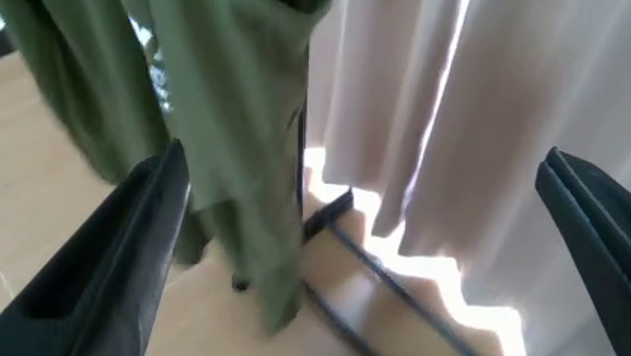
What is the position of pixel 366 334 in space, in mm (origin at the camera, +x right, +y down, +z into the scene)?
(112, 335, 1046)

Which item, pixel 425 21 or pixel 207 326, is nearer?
pixel 425 21

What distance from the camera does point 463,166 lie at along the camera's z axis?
0.885 meters

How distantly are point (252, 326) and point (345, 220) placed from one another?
33.3 cm

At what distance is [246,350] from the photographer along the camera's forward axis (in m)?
1.043

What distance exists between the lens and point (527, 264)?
2.954 feet

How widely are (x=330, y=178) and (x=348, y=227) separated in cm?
14.3

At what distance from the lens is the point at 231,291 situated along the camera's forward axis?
3.676 feet

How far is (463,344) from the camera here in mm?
1021

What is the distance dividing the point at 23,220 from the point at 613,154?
132.4cm

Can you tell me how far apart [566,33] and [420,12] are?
214 mm

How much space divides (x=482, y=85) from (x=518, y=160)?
13.6cm

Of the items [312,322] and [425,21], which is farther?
[312,322]

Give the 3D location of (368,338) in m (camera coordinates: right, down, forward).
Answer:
(0.114, 0.343, 1.040)

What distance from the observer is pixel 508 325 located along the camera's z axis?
103.8 cm

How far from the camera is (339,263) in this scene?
3.751ft

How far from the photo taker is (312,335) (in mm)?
1049

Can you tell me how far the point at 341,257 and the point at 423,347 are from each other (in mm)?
272

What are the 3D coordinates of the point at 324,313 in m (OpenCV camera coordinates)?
(0.022, 0.297, 1.078)

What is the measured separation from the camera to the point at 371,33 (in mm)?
838

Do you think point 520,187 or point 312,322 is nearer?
point 520,187
